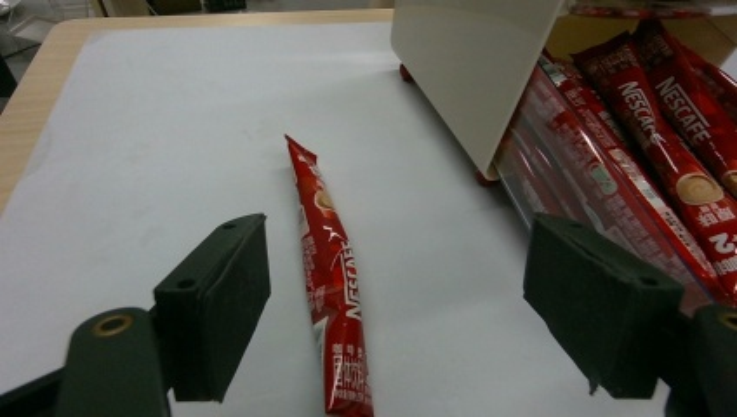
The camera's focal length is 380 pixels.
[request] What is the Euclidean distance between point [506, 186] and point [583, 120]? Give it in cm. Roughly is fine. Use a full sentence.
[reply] The distance from point [506, 186] to point [583, 120] is 5cm.
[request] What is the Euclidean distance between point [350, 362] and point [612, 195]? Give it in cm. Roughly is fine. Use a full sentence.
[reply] The distance from point [350, 362] to point [612, 195] is 11cm.
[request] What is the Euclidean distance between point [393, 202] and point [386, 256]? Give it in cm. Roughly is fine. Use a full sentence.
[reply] The distance from point [393, 202] to point [386, 256] is 4cm.
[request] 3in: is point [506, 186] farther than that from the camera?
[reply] Yes.
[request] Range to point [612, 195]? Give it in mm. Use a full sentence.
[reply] The distance between the lens and point [612, 195] is 137mm.
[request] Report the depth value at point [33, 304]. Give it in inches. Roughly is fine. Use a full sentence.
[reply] The distance between the lens and point [33, 304] is 6in.
